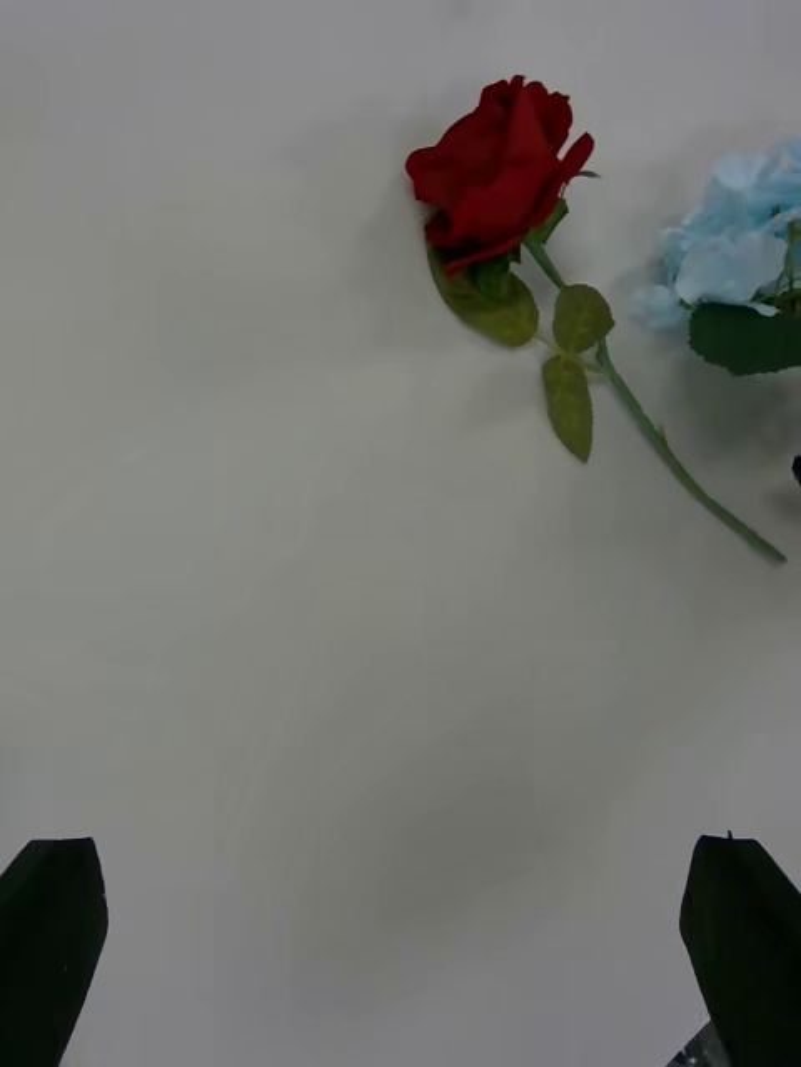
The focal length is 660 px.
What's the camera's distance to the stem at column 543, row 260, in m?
Approx. 0.34 meters.
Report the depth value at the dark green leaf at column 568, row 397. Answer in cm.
Approx. 37 centimeters.
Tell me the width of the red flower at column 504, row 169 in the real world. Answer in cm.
Approx. 6 centimeters.
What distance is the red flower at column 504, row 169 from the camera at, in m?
Approx. 0.29 meters.
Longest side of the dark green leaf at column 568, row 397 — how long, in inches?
Approx. 2 inches.
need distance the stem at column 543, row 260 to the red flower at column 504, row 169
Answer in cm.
Approx. 6 centimeters.
